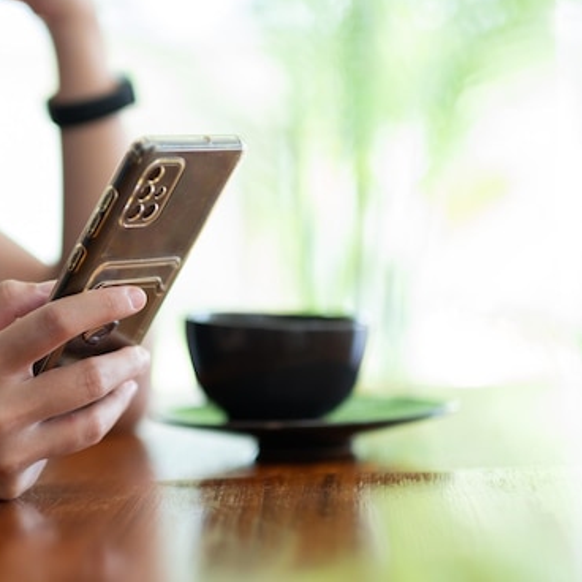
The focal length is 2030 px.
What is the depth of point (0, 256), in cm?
139.1
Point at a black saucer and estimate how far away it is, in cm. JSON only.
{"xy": [312, 430], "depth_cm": 105.6}
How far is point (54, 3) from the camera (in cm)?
137.0
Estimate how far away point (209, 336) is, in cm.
109.9
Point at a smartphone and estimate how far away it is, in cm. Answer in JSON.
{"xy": [143, 231], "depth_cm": 92.9}
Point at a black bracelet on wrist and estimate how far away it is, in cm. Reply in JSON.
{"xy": [92, 106], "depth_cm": 136.2}
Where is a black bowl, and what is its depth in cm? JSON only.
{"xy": [275, 362], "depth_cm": 108.0}
